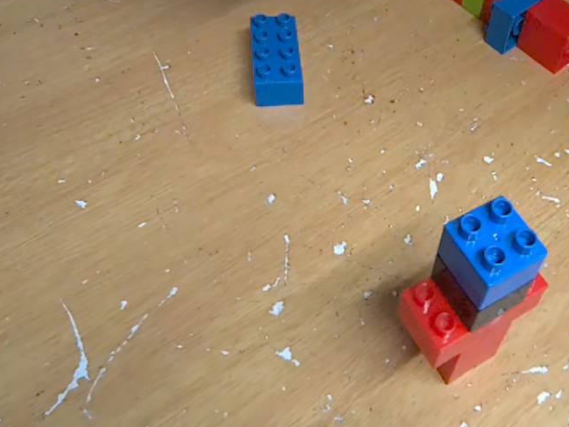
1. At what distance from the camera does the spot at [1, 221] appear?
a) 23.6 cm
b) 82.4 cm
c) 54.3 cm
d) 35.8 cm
d
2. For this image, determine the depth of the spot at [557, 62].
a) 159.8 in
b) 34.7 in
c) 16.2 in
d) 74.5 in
c
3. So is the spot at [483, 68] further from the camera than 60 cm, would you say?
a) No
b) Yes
a
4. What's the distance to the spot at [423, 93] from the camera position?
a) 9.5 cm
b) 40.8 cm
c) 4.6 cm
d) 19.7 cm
b
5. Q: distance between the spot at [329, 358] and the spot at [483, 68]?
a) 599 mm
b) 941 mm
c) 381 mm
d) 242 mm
d
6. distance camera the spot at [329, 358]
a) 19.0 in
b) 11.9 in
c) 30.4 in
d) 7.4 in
b
